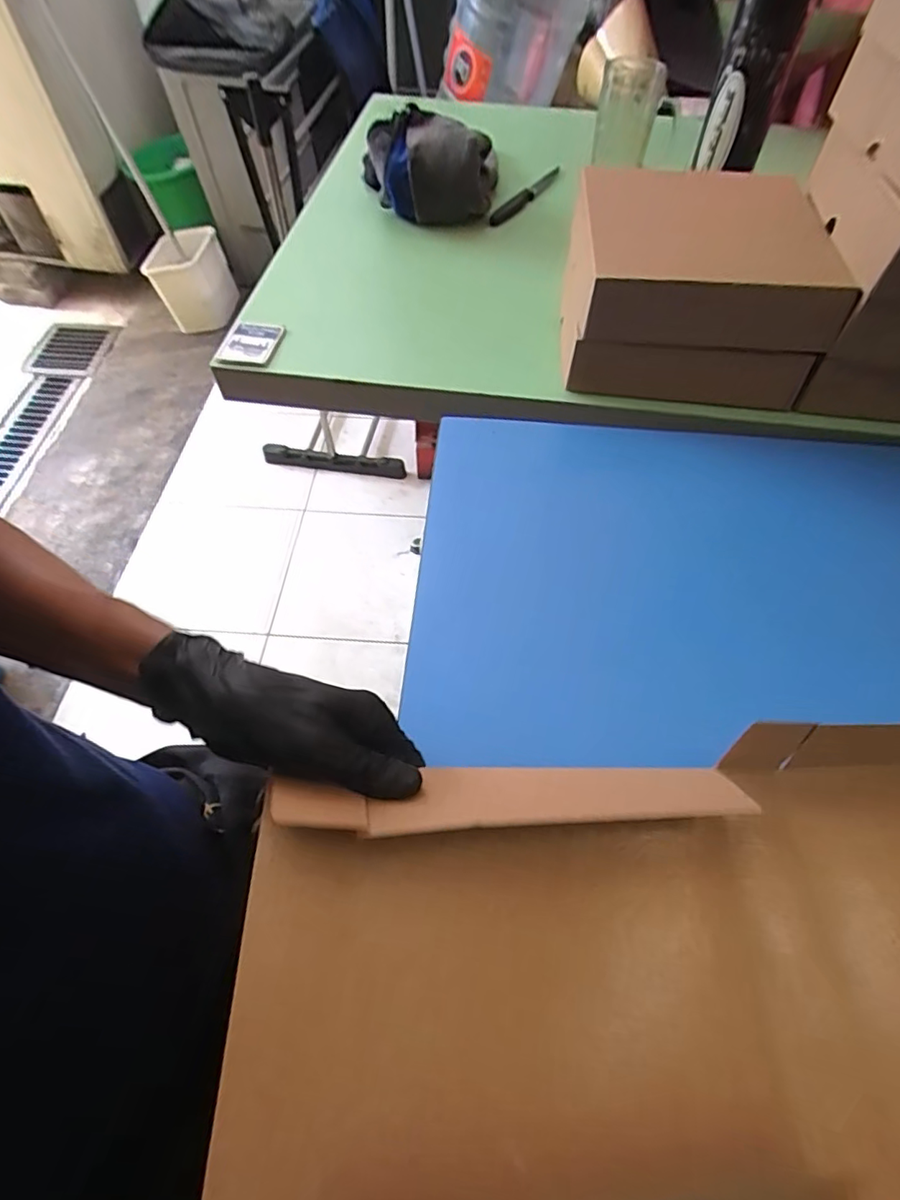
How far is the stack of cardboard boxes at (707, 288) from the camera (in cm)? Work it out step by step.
Opposite edges: (561, 292), (858, 292)
Real span ≈ 31.8 cm
Span in pixels = 858 - 561 = 297 px
Focal length ≈ 530 px
Distance from the camera = focal length × real span / span in pixels = 530 × 31.8 / 297 = 56.7 cm
